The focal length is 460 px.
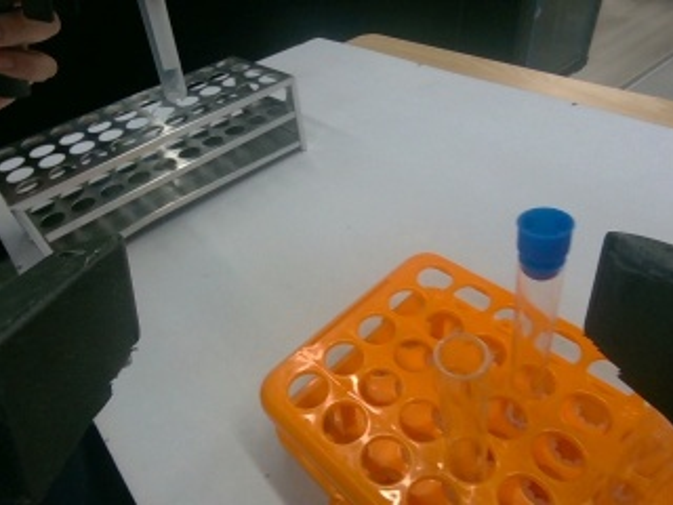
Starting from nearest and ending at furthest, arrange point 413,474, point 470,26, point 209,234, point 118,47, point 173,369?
point 413,474
point 173,369
point 209,234
point 118,47
point 470,26

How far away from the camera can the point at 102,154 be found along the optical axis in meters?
0.335

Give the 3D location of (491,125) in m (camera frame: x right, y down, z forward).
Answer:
(0.151, -0.125, 0.450)

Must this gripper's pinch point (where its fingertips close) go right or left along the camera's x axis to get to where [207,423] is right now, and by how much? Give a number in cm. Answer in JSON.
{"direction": "left", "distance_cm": 7.6}

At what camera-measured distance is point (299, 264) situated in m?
0.330

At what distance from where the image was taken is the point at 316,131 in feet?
1.556

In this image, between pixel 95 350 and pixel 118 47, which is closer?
pixel 95 350

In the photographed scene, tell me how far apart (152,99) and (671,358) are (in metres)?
0.417

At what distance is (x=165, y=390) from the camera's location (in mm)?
263

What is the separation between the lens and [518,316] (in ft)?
0.549

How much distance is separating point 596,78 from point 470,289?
2247mm

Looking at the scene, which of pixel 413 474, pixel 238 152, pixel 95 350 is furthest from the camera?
pixel 238 152

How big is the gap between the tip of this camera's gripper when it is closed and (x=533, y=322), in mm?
83

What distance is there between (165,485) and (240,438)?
4.1cm

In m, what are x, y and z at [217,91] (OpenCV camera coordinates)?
(-0.104, -0.140, 0.394)

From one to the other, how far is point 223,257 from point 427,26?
1295mm

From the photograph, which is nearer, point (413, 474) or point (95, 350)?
point (95, 350)

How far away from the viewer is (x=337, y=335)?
0.717 ft

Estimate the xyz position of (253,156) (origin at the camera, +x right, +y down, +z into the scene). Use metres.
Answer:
(-0.076, -0.087, 0.417)

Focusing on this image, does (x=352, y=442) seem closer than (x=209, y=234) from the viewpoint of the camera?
Yes

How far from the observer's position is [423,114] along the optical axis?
481mm

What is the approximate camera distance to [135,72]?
1.006m

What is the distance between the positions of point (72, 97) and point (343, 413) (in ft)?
3.531

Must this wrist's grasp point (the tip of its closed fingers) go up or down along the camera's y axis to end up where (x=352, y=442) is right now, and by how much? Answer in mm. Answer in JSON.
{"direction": "down", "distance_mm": 68}

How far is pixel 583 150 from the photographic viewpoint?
40.0 cm

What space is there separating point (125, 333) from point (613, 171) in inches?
15.82

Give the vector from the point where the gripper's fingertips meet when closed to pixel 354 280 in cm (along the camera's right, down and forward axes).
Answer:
(0.5, 1.3, 20.0)
